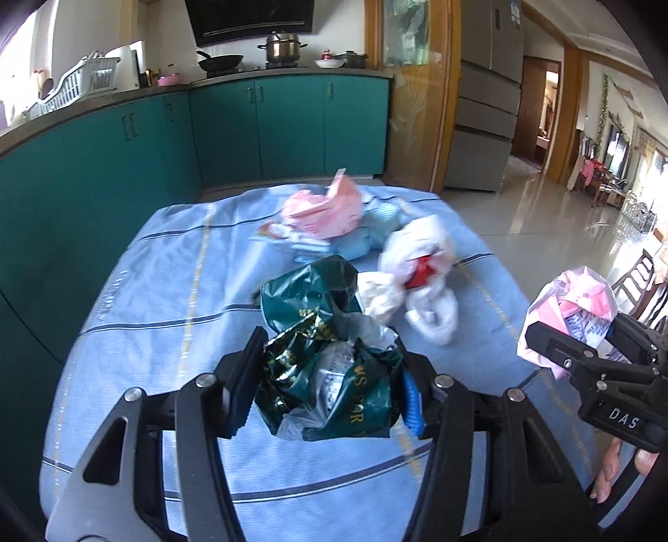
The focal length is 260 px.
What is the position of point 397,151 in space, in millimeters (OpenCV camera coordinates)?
(473, -756, 1490)

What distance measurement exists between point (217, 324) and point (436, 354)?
7.86 inches

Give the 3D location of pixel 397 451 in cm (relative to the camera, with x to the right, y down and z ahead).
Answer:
(5.1, 12.6, 13.8)

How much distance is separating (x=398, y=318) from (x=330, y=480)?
6.09 inches

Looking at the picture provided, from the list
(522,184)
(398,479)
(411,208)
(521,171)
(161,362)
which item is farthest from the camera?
(521,171)

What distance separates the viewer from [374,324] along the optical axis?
0.347 feet

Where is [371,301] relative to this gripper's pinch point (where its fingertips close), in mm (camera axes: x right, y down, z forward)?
(37, -9, 64)

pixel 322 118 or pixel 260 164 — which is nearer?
pixel 322 118

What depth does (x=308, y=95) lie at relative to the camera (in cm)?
132.0

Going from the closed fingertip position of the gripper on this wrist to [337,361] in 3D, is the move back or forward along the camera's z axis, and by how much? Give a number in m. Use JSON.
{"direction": "back", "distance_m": 0.042}

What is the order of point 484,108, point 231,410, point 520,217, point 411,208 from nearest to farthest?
point 231,410
point 411,208
point 484,108
point 520,217

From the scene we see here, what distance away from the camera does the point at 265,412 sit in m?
0.088

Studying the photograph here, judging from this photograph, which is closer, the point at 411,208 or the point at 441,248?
the point at 441,248

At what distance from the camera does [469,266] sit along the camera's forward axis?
0.287 m

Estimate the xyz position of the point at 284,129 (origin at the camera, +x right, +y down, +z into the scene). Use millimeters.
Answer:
(-252, -882, 1444)

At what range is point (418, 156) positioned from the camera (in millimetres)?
1233

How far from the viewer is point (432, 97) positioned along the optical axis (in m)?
0.971

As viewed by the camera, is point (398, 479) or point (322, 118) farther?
point (322, 118)

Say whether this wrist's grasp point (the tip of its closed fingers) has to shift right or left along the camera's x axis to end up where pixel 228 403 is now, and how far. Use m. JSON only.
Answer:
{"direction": "left", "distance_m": 0.029}

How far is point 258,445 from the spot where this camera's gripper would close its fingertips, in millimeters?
99

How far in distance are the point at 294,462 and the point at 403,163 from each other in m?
1.595

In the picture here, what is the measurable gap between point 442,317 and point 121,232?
0.948 m

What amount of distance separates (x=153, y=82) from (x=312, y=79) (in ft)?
3.137

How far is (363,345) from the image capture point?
0.096m

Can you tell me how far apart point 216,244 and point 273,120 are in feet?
4.615

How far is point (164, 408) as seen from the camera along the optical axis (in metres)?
0.062

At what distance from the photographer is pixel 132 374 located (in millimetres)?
171
